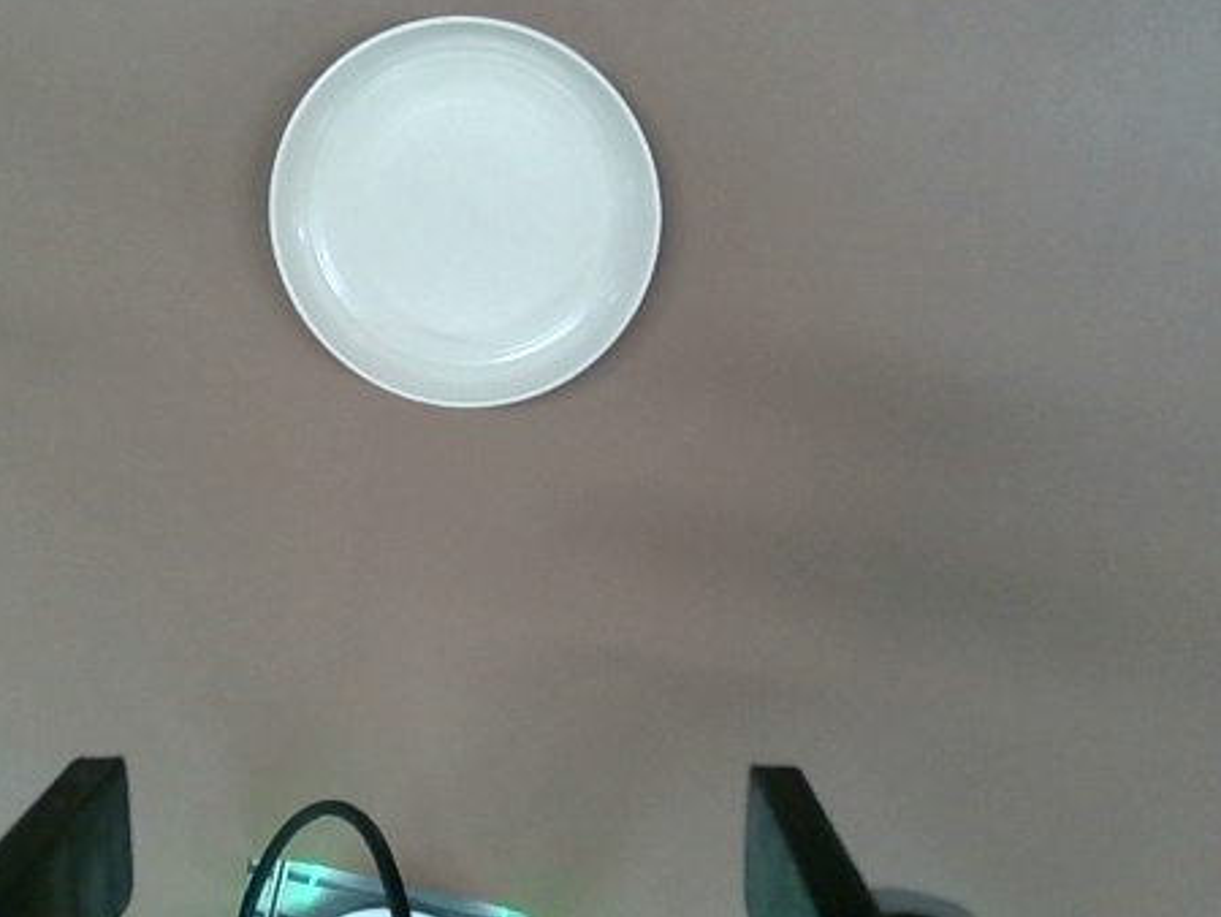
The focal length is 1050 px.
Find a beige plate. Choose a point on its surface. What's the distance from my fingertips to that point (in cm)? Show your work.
Where the fingertips would meet: pixel (447, 788), depth ≈ 16.4 cm
Beige plate: pixel (465, 215), depth ≈ 55.2 cm
Forward = object depth - fingertip depth = 55.2 - 16.4 = 38.8 cm
Right of the fingertips ≈ -1.6 cm
Down from the fingertips ≈ -16.0 cm
Total distance = √(forward² + right² + down²) = √(38.8² + (-1.6)² + (-16.0)²) = 42.0 cm
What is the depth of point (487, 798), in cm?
68.0
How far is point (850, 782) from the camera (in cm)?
66.7
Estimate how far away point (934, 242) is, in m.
0.554
